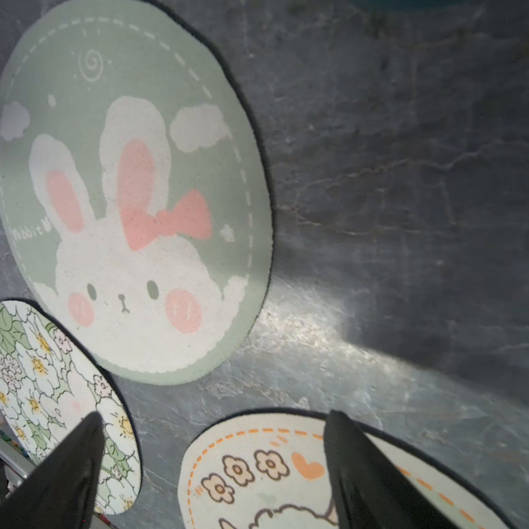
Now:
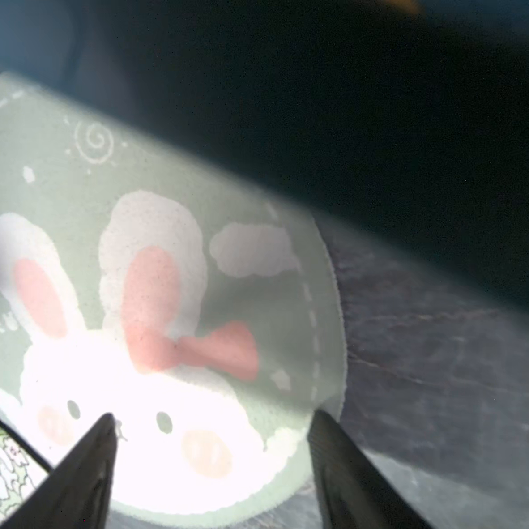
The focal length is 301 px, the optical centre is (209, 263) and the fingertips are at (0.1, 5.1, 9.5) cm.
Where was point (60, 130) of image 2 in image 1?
[69, 61]
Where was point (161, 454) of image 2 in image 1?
[152, 318]
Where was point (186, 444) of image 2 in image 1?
[168, 305]
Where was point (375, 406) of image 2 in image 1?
[322, 262]
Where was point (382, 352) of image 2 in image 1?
[323, 211]
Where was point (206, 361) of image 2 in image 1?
[176, 229]
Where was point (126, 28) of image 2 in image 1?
out of view
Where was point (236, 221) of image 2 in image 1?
[185, 106]
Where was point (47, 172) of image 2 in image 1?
[63, 96]
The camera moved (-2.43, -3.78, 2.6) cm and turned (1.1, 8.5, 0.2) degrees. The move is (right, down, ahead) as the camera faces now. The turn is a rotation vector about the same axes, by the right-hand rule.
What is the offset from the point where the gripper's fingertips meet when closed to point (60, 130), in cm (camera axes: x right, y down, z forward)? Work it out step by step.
Same point in image 1: (69, 61)
Lens distortion: small, but non-square pixels can throw off triangulation
Estimated depth ≈ 9.6 cm
Right of the camera ≈ -4.8 cm
Down from the camera ≈ -3.9 cm
From the fingertips = (right, down, depth) − fingertips = (-4.8, -3.9, 9.6) − (0.1, 5.1, 9.5) = (-4.9, -9.0, 0.1) cm
Is that point where the fingertips would close? no
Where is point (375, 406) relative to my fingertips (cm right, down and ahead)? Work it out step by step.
Same point in image 1: (322, 262)
Lens distortion: small
Without the rotation = (322, 262) rotated by (-1.1, -8.5, -0.2) degrees = (273, 267)
Shift in y = 267 − 406 = -139 px
Pixels from centre = 267 − 263 = 4 px
Depth = (focal length × move down − pixels from centre × move ahead) / shift = (301 × (-3.78) − 4 × 2.6) / (-139) = (-1137.78 − 10.4) / (-139) = -1148.18 / (-139) = 8.3 cm
Right of the camera ≈ 4.6 cm
Down from the camera ≈ 3.7 cm
From the fingertips = (right, down, depth) − fingertips = (4.6, 3.7, 8.3) − (0.1, 5.1, 9.5) = (4.5, -1.4, -1.2) cm
Is that point where the fingertips would close? no
